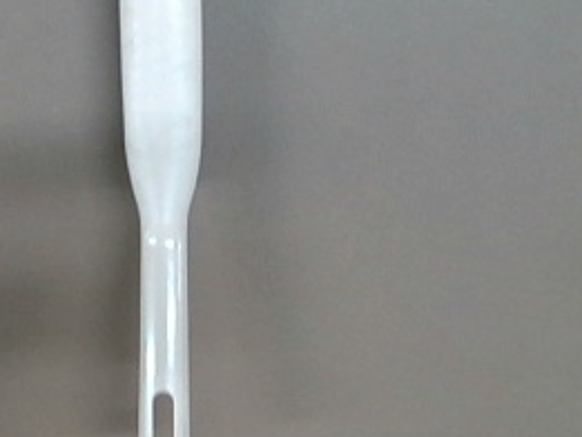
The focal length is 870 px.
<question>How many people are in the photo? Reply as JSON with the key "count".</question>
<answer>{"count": 0}</answer>
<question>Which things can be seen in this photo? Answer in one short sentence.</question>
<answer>A white plastic handle-like object and a plain grey surface are in view.</answer>
<question>At what distance from the camera does the point @ [163, 315] appear? (in millimetres)</question>
<answer>431 mm</answer>
<question>distance from pixel [424, 215] to the point @ [163, 315]? (in millimetres)</question>
<answer>154 mm</answer>
<question>Estimate the camera's range to pixel [125, 108]. (in millimetres)</question>
<answer>409 mm</answer>
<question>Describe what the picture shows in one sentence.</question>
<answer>A glossy white object, wider at the top and narrowing to a slim stem with a slot near the bottom, runs vertically along the left side against a plain grey background.</answer>
